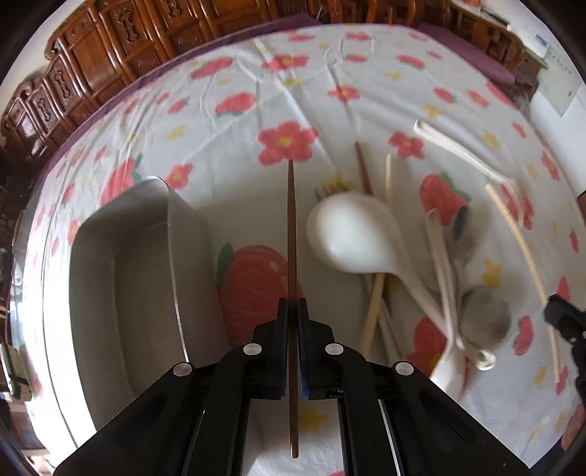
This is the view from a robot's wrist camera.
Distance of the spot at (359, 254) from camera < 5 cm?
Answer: No.
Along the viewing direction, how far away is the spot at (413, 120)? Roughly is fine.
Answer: Approximately 18 cm.
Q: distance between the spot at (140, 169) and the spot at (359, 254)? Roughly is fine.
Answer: Around 25 cm.
